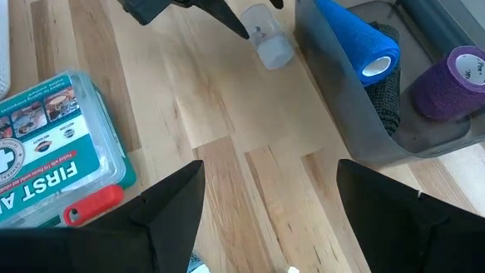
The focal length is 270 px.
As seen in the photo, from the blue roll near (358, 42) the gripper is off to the left.
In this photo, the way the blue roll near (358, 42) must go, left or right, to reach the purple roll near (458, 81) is right.
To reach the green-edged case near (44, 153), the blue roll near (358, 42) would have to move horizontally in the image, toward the left.
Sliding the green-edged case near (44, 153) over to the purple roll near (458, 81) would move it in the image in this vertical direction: up.
